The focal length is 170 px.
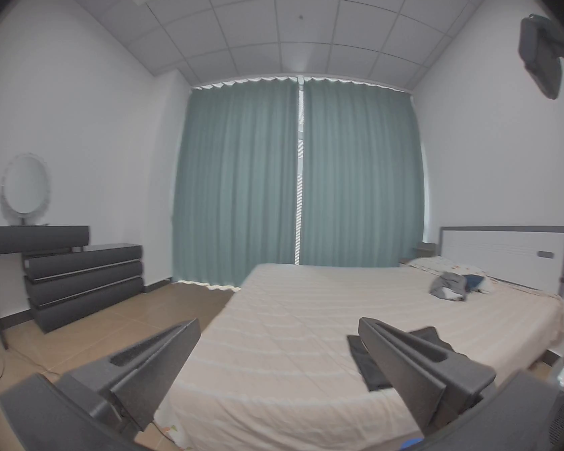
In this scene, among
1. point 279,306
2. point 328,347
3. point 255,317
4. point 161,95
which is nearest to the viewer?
point 328,347

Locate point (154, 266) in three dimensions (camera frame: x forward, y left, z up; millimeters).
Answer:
(1755, 1539, -472)

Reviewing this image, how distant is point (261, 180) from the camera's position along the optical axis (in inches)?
80.04

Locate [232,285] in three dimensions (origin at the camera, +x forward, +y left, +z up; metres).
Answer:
(2.024, 0.614, -0.742)

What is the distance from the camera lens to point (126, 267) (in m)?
1.37

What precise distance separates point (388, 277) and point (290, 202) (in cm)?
128.2

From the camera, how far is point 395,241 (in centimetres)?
193.2

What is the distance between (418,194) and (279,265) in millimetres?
1985

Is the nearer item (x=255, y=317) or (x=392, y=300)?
(x=255, y=317)

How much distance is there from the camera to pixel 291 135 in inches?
79.22

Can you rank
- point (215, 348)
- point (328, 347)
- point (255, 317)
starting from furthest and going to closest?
point (255, 317), point (328, 347), point (215, 348)

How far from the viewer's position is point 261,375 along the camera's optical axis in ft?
1.01

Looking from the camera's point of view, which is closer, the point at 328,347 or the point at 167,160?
the point at 328,347

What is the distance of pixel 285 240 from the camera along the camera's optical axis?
2.00m

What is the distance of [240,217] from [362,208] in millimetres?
1450

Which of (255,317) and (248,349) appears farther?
(255,317)

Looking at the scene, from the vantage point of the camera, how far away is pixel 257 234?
6.627 feet

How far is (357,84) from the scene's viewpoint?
6.514 feet

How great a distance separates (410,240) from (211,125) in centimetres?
303.0

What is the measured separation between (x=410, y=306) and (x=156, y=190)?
252.9 cm

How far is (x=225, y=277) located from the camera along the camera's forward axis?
2.03 m

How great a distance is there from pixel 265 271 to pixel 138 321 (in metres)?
1.16

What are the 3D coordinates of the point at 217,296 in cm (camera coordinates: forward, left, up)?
(181.8, 73.8, -81.2)
